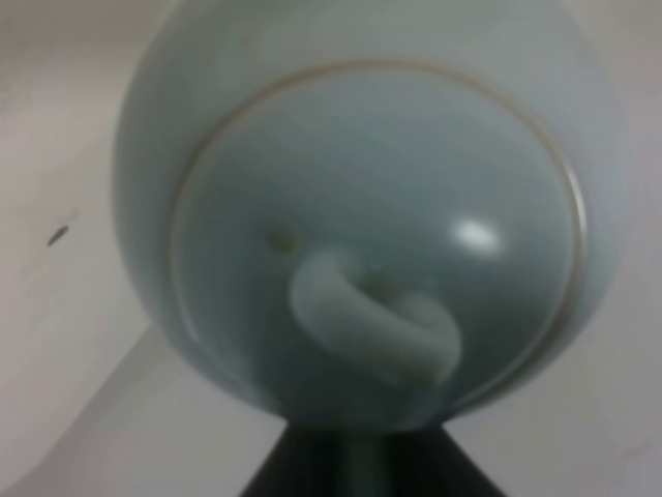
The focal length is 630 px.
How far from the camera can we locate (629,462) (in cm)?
42.7

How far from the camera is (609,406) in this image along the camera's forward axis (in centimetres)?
42.8

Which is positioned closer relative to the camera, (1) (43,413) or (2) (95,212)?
(2) (95,212)

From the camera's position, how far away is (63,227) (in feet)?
0.929

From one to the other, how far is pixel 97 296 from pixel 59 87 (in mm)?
212

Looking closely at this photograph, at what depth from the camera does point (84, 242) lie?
0.313 m

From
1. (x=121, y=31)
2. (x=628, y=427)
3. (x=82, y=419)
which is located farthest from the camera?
(x=82, y=419)

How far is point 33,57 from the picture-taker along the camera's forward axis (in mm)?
184

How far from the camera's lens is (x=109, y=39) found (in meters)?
0.204

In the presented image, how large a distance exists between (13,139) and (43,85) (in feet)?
0.075

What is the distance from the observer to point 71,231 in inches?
11.55

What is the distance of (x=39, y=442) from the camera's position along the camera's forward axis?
603 millimetres

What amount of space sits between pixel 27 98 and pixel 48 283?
147 millimetres

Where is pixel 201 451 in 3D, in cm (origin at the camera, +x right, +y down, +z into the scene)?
(-10.9, 16.5, 52.0)

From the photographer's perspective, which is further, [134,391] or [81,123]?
[134,391]

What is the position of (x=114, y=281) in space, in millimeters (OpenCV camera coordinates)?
(-136, 19, 393)

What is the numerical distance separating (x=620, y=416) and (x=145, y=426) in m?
0.376
